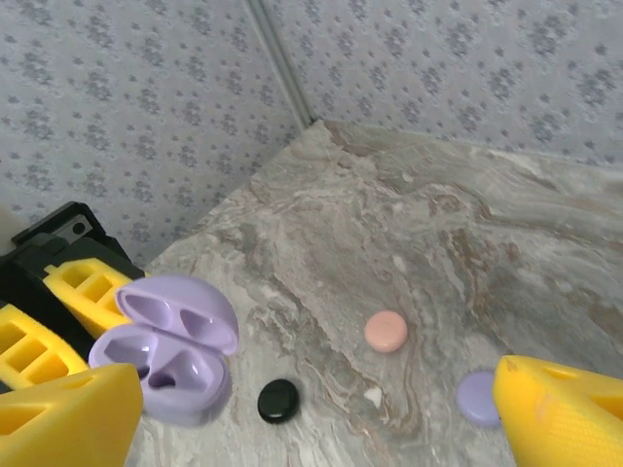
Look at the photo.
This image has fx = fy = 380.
Placing cropped thumbnails of the pink disc near <386, 332> and the black disc near <279, 399> side by side in their original left-to-right order, which would be at the left end, the black disc near <279, 399> or the pink disc near <386, 332>?
Answer:
the black disc
If the black disc near <279, 399> tows the pink disc near <386, 332> behind it, which way is the pair heading in the image, left or right?
Answer:
left
Is it false that the purple disc near <477, 397> sits left of the photo's centre?
Answer:
yes
